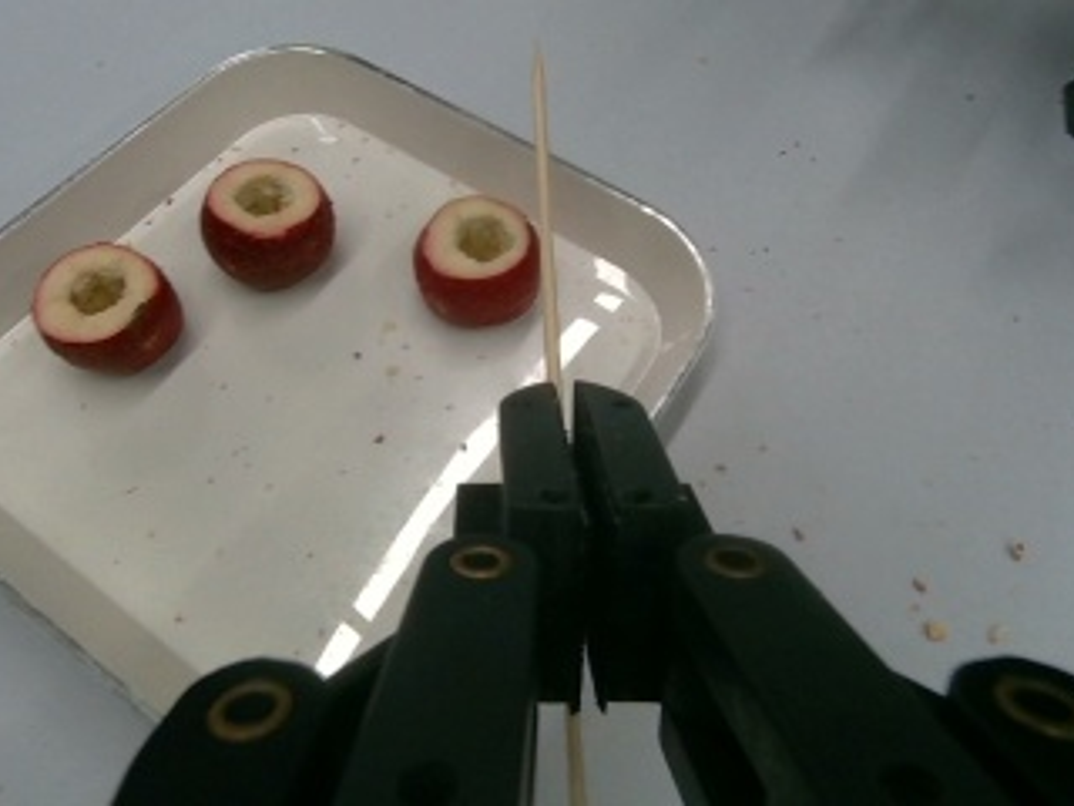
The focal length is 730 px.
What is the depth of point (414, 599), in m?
0.066
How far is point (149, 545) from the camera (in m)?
0.154
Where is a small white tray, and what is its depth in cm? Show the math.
Position in the image: (199, 505)
Endpoints: (29, 603), (455, 111)
Size in pixels = √((455 − 29)² + (603 − 111)²) = 651 px
Real size ≈ 15.0 cm
Depth = focal length × real size ÷ size in pixels = 730 × 15.0 ÷ 651 = 16.8 cm
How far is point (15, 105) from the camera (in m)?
0.216
